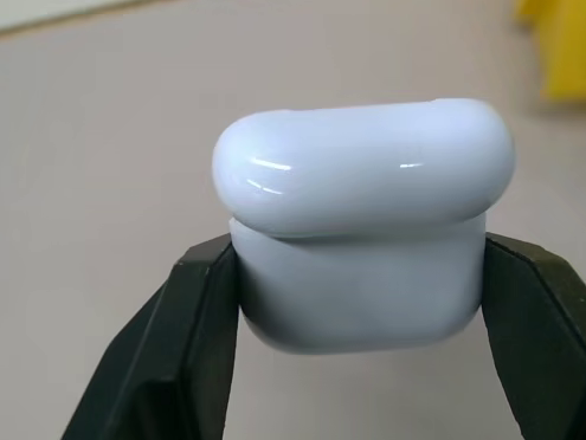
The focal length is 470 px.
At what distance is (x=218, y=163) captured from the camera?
0.08m

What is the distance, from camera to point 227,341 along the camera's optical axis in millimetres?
83

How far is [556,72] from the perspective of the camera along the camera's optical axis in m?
0.16

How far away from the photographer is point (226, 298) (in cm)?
8.3

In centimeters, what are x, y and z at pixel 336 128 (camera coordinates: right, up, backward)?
(0.7, 1.5, -7.7)

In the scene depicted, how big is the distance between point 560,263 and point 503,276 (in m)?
0.01

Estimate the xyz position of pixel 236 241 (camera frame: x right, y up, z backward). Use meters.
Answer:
(-0.010, -0.004, -0.088)

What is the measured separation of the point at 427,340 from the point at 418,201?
1.21 inches

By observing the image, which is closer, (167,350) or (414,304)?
(167,350)

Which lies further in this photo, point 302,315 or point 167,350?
point 302,315

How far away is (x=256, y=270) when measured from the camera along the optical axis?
0.09m

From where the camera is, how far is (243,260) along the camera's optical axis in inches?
3.45

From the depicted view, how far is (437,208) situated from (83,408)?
2.34 inches

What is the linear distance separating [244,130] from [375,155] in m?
0.02

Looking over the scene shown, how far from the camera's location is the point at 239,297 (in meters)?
0.09

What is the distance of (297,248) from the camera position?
83 millimetres

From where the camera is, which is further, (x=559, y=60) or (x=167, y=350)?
(x=559, y=60)

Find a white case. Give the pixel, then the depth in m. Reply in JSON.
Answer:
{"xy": [362, 222], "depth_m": 0.077}
